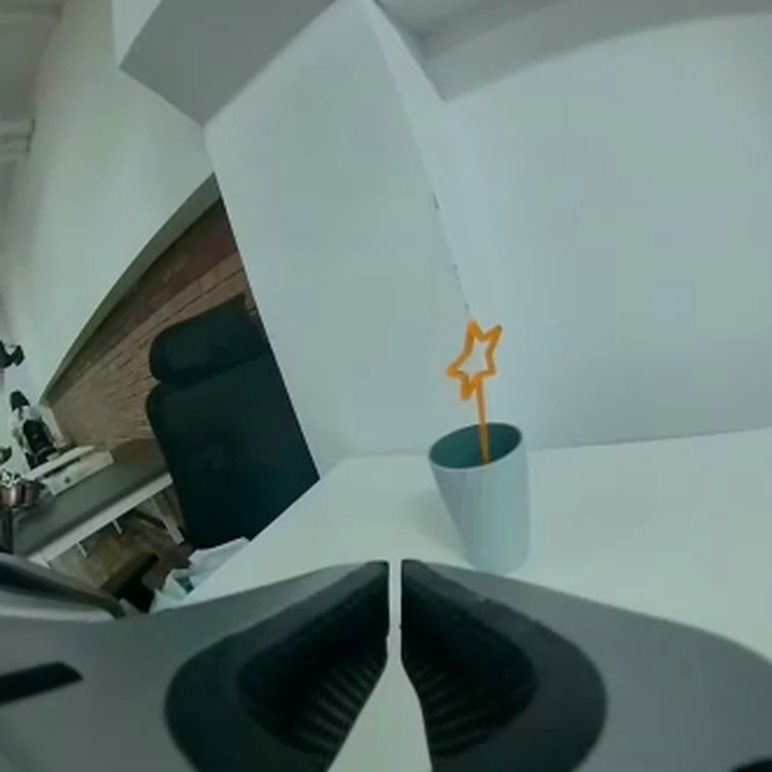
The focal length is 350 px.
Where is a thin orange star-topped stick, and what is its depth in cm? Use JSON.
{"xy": [472, 383], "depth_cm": 19.0}
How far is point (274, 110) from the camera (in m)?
0.46
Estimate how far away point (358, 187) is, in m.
0.45
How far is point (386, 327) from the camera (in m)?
0.52
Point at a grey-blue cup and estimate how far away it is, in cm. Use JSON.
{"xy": [488, 500], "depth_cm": 24.9}
